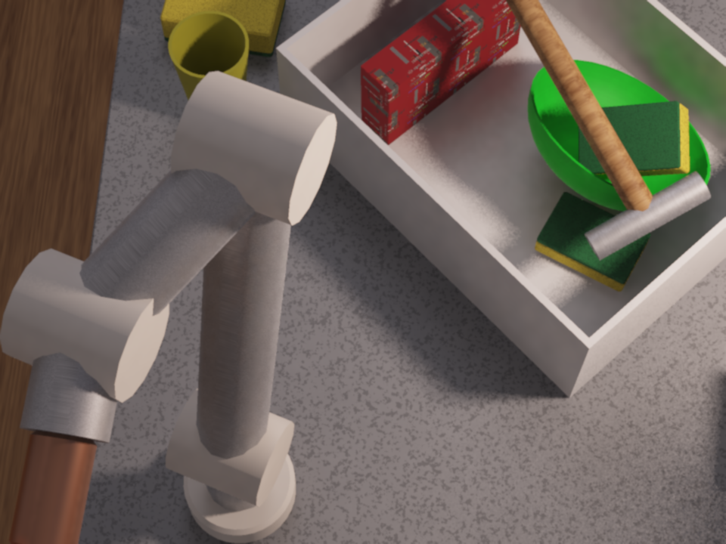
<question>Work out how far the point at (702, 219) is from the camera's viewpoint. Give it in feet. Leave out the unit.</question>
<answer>5</answer>
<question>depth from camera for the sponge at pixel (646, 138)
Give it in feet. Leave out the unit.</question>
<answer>4</answer>
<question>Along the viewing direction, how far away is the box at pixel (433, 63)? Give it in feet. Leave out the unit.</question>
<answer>4</answer>
